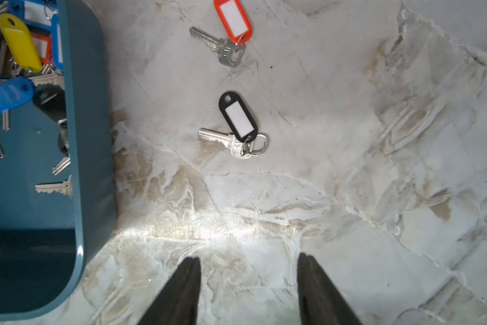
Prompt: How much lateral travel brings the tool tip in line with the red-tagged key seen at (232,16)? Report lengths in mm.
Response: Left by 18 millimetres.

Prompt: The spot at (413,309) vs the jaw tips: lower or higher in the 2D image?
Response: Lower.

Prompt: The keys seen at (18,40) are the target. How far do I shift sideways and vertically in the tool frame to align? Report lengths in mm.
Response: Left by 196 millimetres / up by 61 millimetres.

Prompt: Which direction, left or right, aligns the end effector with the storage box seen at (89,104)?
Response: Left.

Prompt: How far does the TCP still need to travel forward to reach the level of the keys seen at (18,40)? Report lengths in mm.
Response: About 149 millimetres.

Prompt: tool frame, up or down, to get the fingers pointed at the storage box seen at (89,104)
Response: Up.

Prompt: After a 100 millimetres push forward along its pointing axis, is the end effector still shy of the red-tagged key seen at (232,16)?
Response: Yes.

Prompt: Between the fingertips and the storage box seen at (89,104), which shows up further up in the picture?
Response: The storage box seen at (89,104).

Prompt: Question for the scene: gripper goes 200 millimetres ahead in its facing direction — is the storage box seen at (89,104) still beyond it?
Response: No.

